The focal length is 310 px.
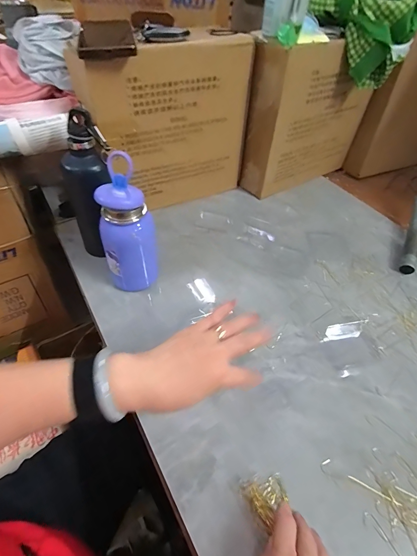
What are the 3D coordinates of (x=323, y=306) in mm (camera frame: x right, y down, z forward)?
(180, 44, 498)

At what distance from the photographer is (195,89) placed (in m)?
0.523

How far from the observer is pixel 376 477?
342 mm

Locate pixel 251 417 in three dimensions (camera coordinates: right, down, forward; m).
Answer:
(0.051, 0.166, 0.377)

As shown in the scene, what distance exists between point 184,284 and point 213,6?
0.587 m

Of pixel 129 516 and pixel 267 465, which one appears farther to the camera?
pixel 129 516

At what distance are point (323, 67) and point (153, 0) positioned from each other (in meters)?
0.371

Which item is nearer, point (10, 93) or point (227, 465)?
point (227, 465)

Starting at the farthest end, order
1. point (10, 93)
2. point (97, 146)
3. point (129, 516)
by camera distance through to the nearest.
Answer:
point (129, 516)
point (10, 93)
point (97, 146)

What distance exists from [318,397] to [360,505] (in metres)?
0.110

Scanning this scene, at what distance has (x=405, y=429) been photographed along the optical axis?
378 mm

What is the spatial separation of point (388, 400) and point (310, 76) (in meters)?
0.521

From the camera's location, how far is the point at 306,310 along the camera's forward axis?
492 millimetres

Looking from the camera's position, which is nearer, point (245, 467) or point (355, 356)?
point (245, 467)

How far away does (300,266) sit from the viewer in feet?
1.815

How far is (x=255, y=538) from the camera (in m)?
0.293

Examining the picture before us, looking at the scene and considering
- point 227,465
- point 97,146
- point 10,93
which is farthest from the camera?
point 10,93

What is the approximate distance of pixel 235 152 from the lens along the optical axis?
2.122 ft

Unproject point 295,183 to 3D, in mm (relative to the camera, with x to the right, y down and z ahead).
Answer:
(200, -217, 729)

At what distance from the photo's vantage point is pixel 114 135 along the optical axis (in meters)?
0.509

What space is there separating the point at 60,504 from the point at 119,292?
352 millimetres

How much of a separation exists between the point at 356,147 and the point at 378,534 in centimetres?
74.5

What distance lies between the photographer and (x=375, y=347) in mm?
452
